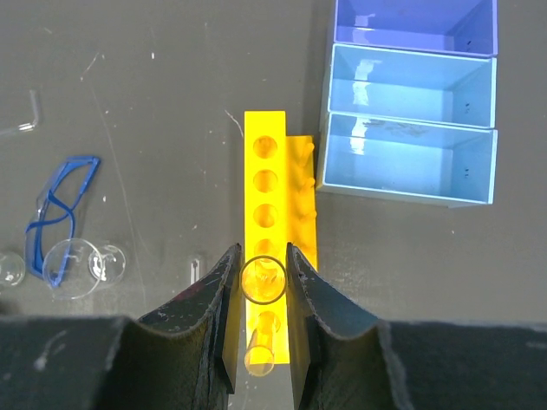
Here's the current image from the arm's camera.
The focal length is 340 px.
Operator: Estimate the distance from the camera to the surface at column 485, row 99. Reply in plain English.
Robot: Approximately 34.8 cm.
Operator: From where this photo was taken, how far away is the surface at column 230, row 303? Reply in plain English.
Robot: About 8.4 cm from the camera.
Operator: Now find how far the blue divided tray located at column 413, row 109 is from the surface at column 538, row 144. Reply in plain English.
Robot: 16.2 cm
